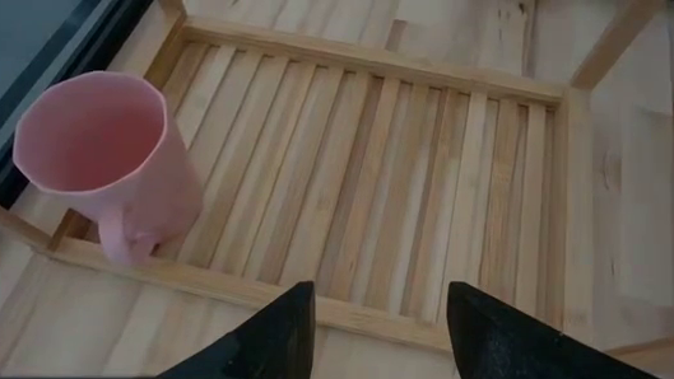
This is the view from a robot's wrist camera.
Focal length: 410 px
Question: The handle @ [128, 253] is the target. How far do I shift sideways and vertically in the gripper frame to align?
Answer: left 14.4 centimeters and down 4.0 centimeters

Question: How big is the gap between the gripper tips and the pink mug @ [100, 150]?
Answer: 26.0 centimeters

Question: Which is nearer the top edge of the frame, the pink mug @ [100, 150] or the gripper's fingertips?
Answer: the pink mug @ [100, 150]

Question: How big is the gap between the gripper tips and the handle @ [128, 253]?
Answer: 19.7 centimeters

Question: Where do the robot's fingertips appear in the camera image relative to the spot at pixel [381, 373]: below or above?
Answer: above

